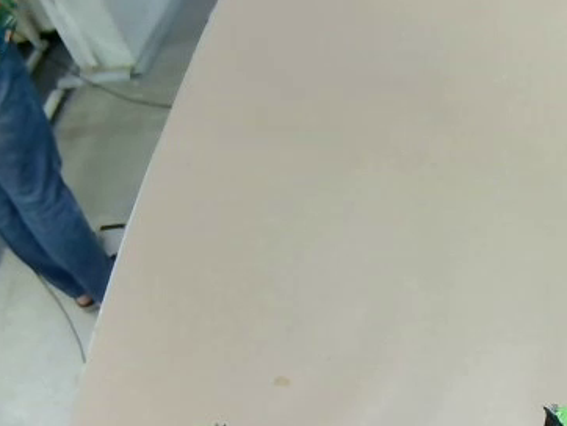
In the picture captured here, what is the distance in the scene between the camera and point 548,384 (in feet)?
1.30

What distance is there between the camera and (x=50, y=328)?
1.67 metres

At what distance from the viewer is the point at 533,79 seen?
58.1 cm

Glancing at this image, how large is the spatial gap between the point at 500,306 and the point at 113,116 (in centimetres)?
198.7

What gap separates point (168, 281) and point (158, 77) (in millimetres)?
1874

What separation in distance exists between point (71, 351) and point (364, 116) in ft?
4.39

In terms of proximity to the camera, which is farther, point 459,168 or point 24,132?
point 24,132

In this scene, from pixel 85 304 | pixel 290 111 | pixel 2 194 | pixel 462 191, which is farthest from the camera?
pixel 85 304

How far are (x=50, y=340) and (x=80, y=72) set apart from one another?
49.73 inches

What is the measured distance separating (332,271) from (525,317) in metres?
0.17

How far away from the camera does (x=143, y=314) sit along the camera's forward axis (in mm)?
517

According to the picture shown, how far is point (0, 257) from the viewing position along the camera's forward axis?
1902mm

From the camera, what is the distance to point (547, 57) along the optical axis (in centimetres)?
59.6

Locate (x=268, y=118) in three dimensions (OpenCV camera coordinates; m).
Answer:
(-0.017, -0.105, 0.624)

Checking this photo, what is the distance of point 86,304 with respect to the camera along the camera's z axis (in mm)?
1677

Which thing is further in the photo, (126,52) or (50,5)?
(126,52)

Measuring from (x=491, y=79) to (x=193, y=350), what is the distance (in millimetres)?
424

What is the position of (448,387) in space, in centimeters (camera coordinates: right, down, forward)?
(12.8, 13.6, 41.6)

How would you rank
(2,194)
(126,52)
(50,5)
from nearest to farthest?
(2,194)
(50,5)
(126,52)

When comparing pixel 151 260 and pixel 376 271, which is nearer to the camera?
pixel 376 271

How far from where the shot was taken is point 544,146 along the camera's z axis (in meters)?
0.53

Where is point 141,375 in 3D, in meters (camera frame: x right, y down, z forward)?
(-0.128, 0.141, 0.481)

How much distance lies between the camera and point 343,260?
50.2 cm
